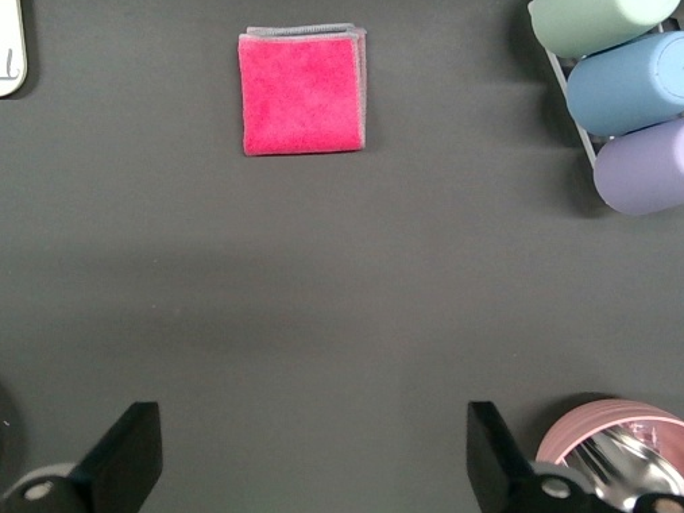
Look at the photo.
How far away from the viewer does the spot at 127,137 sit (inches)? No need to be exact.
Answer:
The spot at 127,137 sits about 21 inches away.
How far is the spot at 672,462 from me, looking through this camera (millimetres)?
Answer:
I'd estimate 589 millimetres.
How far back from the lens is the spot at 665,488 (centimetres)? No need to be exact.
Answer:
The spot at 665,488 sits about 57 centimetres away.
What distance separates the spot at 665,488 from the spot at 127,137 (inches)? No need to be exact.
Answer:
The distance is about 27 inches.
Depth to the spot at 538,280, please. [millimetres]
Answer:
It's 574 millimetres away.
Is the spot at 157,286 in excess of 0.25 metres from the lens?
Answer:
Yes.
